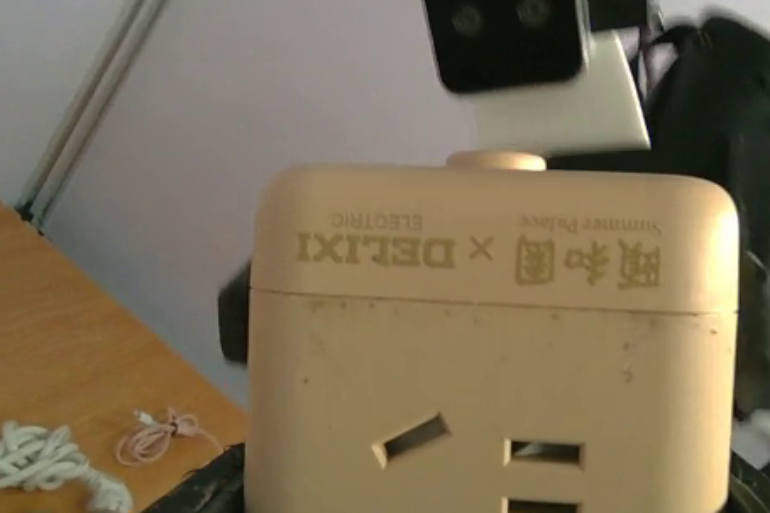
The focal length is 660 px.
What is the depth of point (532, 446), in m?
0.073
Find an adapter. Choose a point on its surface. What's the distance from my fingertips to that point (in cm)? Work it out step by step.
Where the fingertips would meet: at (479, 482), depth: about 9.5 cm
Adapter: at (486, 473), depth: about 7.2 cm
Forward = object depth - fingertip depth = 7.2 - 9.5 = -2.3 cm
Right of the fingertips: about 0.1 cm
Down from the fingertips: about -0.9 cm
Distance = sqrt(forward^2 + right^2 + down^2) = sqrt((-2.3)^2 + 0.1^2 + (-0.9)^2) = 2.5 cm
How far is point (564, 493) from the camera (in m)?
0.072
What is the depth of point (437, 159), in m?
0.747
